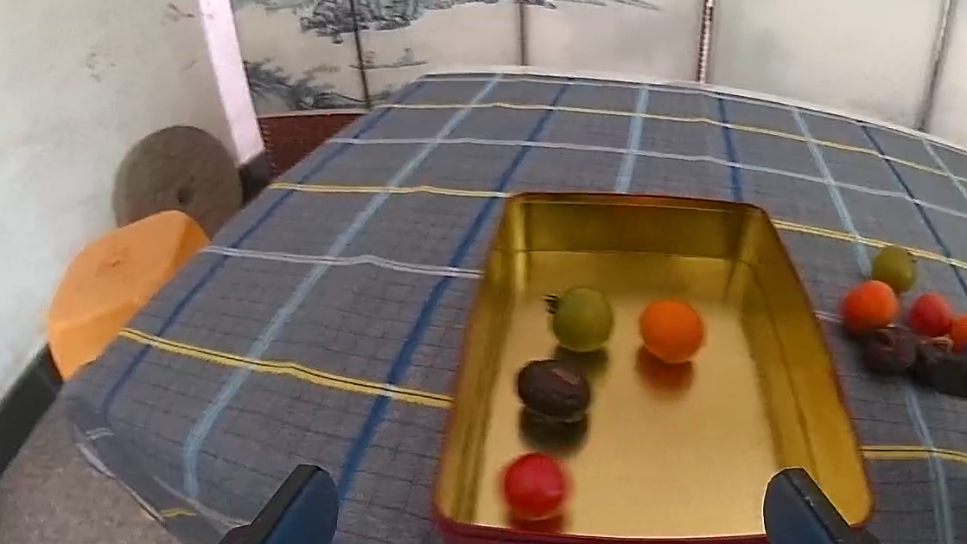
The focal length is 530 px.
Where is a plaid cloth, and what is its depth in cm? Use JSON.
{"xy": [340, 294], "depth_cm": 35.2}
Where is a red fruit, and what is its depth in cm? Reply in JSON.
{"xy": [536, 483], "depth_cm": 21.8}
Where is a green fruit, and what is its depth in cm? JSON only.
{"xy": [583, 318], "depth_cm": 28.7}
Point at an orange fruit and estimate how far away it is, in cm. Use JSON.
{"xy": [670, 329], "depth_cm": 28.3}
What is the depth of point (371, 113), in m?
0.618
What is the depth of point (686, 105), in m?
0.613
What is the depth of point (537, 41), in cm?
118.6
